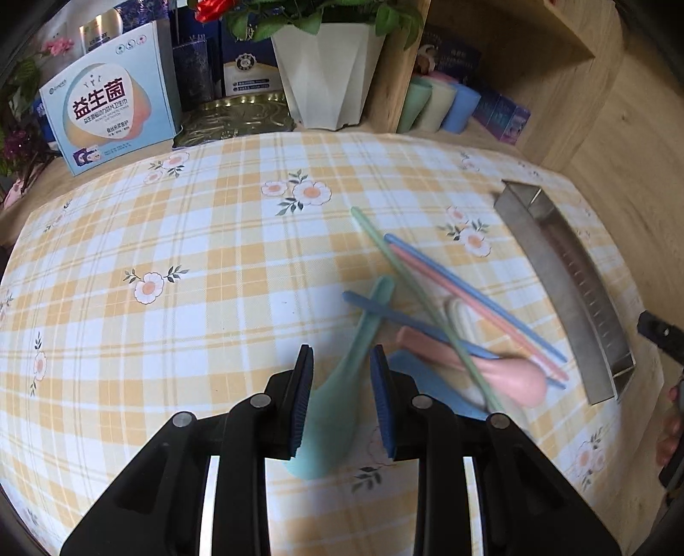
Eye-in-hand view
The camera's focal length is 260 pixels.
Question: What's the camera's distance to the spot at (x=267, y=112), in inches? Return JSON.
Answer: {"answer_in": 15.7}

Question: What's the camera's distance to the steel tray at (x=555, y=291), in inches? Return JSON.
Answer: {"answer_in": 8.3}

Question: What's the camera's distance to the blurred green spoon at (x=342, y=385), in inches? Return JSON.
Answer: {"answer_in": 6.1}

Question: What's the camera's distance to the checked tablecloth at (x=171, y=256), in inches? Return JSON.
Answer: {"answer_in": 7.6}

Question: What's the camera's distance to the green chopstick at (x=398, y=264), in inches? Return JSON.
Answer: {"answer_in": 8.5}

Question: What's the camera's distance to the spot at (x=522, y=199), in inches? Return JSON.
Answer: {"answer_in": 11.2}

